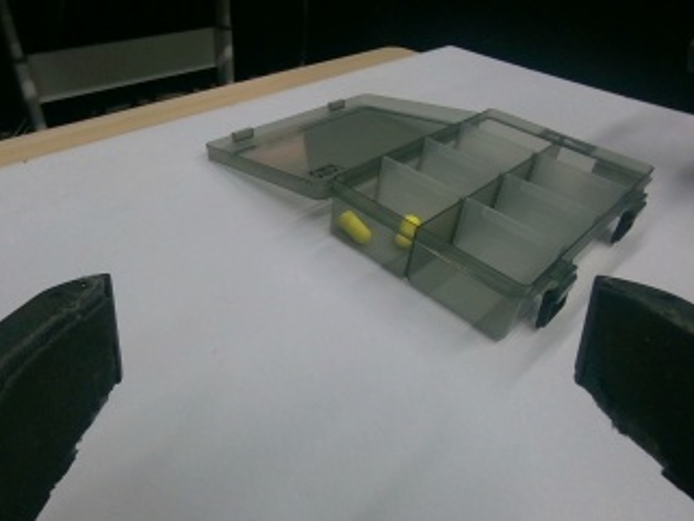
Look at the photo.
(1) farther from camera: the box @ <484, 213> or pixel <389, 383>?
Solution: the box @ <484, 213>
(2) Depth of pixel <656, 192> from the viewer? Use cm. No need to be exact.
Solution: 41 centimetres
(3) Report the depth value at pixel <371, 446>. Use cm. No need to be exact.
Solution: 21 centimetres
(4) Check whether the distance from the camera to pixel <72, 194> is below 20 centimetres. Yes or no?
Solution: no
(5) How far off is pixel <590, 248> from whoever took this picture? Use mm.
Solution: 337 millimetres
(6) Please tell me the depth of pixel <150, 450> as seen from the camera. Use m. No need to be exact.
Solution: 0.19 metres
